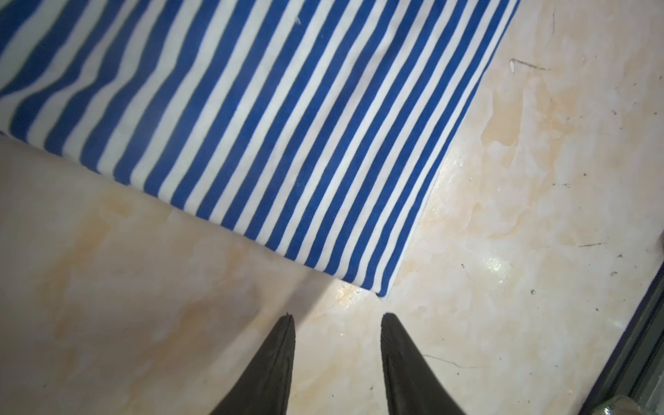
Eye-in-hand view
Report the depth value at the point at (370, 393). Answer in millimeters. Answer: 136 mm.
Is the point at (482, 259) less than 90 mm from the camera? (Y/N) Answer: N.
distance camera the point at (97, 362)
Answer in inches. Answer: 3.9 in.
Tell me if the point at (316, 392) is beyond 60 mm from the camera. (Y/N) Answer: Y.
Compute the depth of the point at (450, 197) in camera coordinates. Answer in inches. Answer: 5.5 in.
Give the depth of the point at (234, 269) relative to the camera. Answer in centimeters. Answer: 11.0 cm.
